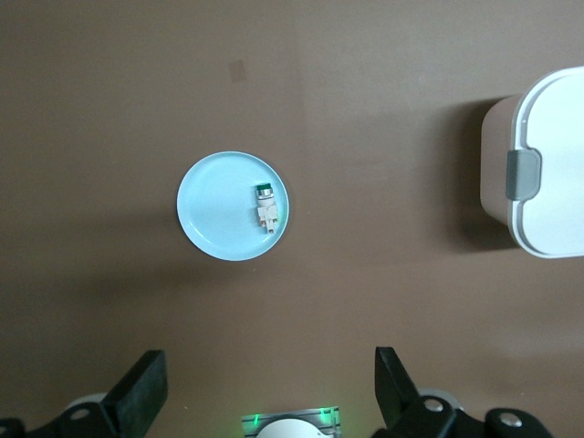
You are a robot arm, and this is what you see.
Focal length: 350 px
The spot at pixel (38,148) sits 574 mm from the camera.
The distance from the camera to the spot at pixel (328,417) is 711 mm.
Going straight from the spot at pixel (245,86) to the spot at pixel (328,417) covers 646 mm.
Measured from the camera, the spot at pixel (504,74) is 553 mm away.
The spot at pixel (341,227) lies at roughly 613 mm from the camera.
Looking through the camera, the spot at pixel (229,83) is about 552 mm away.
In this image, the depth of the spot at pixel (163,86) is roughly 552 mm.
